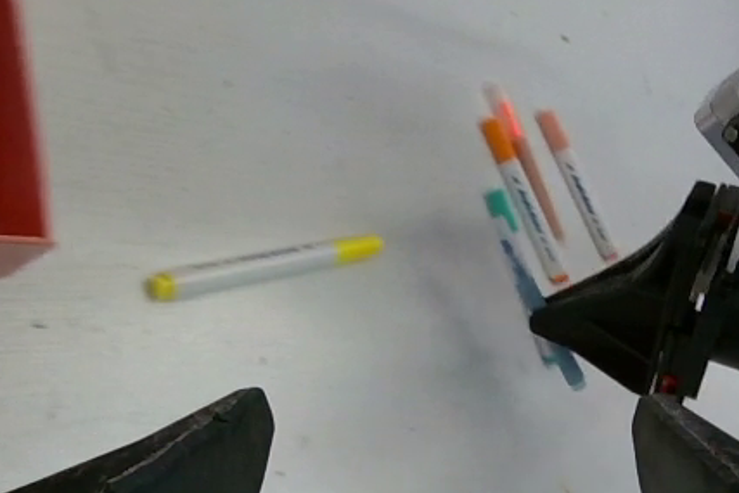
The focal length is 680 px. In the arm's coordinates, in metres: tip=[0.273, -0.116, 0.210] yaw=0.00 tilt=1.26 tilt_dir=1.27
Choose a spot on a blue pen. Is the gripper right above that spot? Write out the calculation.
Blue pen: at (495, 198)
Where the gripper would land: (153, 450)
Error right in the picture ≈ 0.187 m
Error up in the picture ≈ 0.172 m
Picture right, in the arm's axes = (cos(yaw), sin(yaw)) = (cos(0.00), sin(0.00)) = (1.000, 0.000)
Picture up, in the arm's axes = (-sin(yaw), cos(yaw)) = (0.000, 1.000)
Move = error right * picture right + error up * picture up = 0.187 * (1.000, 0.000) + 0.172 * (0.000, 1.000) = (0.187, 0.172) m
New position = tip + move = (0.273, -0.116) + (0.187, 0.172) = (0.460, 0.056) m
Distance to move = sqrt(0.187^2 + 0.172^2) = 0.254 m
Lined up (within 0.02 m)? 0.254 >= 0.02, so no
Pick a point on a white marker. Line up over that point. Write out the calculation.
White marker: at (552, 132)
Where the gripper would land: (153, 450)
Error right in the picture ≈ 0.242 m
Error up in the picture ≈ 0.241 m
Picture right, in the arm's axes = (cos(yaw), sin(yaw)) = (cos(0.00), sin(0.00)) = (1.000, 0.000)
Picture up, in the arm's axes = (-sin(yaw), cos(yaw)) = (0.000, 1.000)
Move = error right * picture right + error up * picture up = 0.242 * (1.000, 0.000) + 0.241 * (0.000, 1.000) = (0.242, 0.241) m
New position = tip + move = (0.273, -0.116) + (0.242, 0.241) = (0.515, 0.125) m
Distance to move = sqrt(0.242^2 + 0.241^2) = 0.342 m
Lined up before moving (within 0.02 m)? 0.342 >= 0.02, so no
